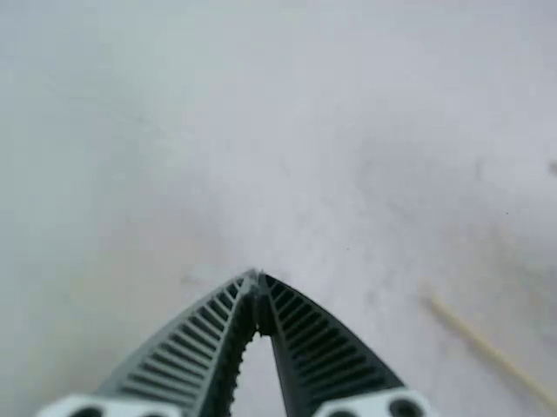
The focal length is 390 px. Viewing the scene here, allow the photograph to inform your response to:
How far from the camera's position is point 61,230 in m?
0.189

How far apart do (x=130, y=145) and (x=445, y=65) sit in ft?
0.551

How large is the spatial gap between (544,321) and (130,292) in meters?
0.183

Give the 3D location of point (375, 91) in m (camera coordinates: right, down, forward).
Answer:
(0.055, -0.058, 0.205)

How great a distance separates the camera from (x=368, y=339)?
0.172m

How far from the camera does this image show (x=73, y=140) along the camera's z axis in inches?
7.94

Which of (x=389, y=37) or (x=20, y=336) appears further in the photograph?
(x=389, y=37)

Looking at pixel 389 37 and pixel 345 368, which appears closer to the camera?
pixel 345 368

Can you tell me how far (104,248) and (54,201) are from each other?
0.117ft

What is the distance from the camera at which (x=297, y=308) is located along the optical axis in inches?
4.17

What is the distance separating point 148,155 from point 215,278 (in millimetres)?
71

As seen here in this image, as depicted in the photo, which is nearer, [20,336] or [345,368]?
[345,368]

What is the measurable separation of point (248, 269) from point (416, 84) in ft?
0.420

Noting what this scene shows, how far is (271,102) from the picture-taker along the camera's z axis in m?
0.205

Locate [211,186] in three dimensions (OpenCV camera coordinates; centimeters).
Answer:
(-2.8, -0.9, 19.3)

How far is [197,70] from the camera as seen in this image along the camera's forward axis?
211 millimetres

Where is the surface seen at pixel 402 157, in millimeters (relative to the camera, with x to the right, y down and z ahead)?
(65, -23, 195)

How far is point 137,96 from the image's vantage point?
0.207 meters

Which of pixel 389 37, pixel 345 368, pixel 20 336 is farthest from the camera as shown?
pixel 389 37

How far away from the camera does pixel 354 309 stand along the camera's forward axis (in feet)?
0.574

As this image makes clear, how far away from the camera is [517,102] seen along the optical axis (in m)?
0.201

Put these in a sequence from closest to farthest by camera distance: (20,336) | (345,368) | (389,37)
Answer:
(345,368), (20,336), (389,37)
